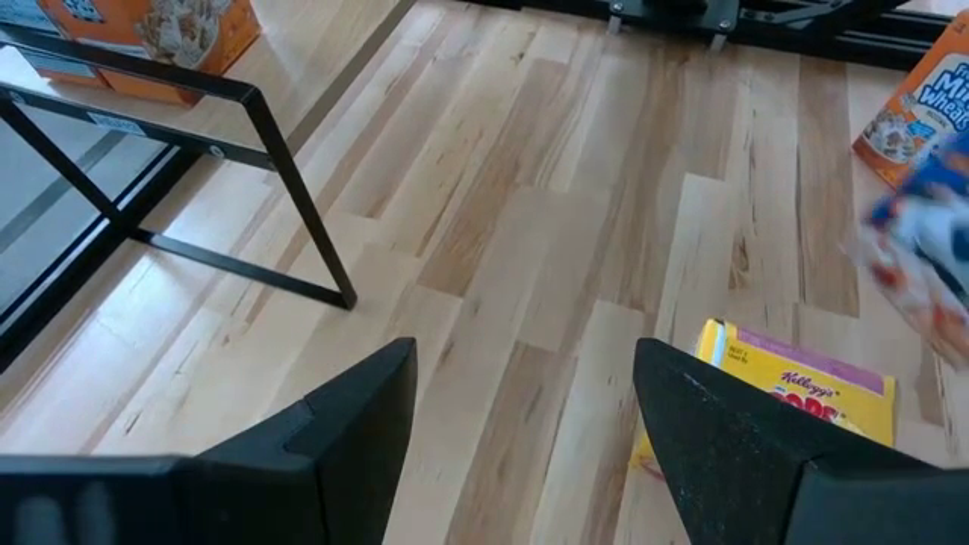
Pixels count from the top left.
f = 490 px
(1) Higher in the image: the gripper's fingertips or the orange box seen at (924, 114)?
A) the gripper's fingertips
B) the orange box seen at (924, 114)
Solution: B
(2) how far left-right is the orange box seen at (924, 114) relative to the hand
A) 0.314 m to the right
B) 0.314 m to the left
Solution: A
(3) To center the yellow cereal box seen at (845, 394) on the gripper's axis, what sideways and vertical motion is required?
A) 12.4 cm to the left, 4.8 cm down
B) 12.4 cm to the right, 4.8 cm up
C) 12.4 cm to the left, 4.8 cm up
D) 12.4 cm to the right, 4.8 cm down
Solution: D
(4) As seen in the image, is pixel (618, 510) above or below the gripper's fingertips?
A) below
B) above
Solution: A
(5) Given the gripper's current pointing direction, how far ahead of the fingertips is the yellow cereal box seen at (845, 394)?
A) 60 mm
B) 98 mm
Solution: A
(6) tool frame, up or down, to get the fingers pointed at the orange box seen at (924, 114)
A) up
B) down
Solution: A
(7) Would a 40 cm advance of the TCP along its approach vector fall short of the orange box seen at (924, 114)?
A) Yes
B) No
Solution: B
